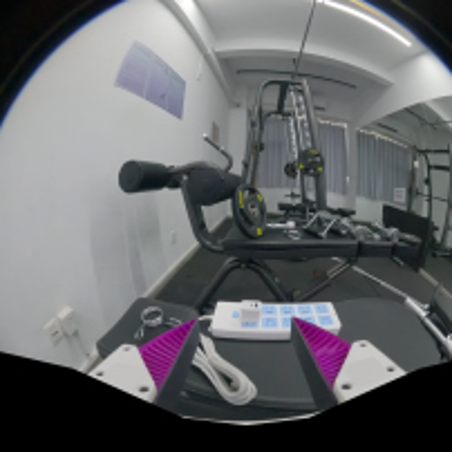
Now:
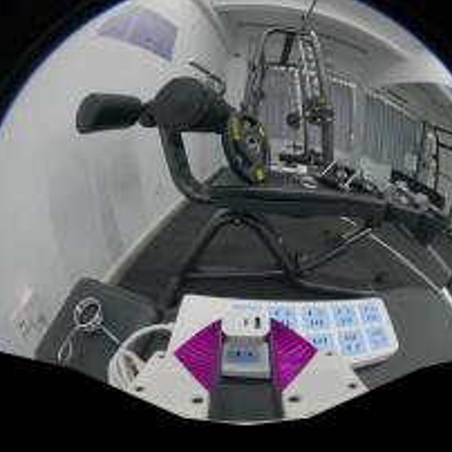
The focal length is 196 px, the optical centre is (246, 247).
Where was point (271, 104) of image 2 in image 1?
[271, 153]
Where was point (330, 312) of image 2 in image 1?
[295, 307]
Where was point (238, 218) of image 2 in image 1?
[244, 263]
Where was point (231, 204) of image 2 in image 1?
[238, 253]
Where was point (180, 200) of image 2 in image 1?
[191, 249]
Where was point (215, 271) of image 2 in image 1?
hidden
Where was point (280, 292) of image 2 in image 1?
hidden
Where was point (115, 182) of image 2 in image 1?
[141, 230]
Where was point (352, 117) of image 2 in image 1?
[345, 159]
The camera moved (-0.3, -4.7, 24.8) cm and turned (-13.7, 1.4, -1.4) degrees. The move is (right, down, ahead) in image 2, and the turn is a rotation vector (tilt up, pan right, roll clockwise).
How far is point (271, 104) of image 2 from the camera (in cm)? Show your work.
Match in image 1: (271, 153)
Lens distortion: too large to triangulate
Estimated depth ≈ 324.0 cm
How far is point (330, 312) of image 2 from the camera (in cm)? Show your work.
Match in image 1: (295, 307)
Lens distortion: too large to triangulate
Estimated depth ≈ 23.7 cm
